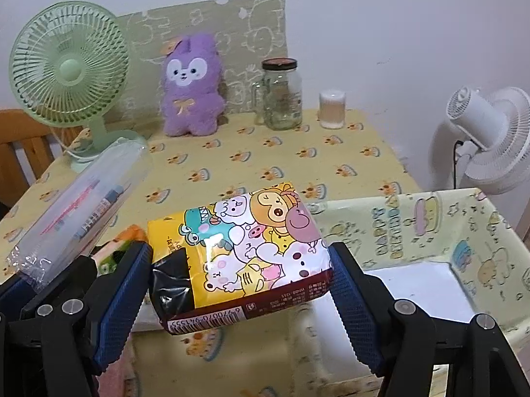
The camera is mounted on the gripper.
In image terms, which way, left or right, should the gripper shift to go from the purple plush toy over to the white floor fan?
Right.
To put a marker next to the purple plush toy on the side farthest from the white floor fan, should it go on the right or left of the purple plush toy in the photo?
Left.
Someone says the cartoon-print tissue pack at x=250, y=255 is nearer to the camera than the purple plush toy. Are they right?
Yes.
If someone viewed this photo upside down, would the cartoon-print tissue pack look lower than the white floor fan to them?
No.
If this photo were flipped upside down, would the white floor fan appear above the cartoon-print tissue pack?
No.
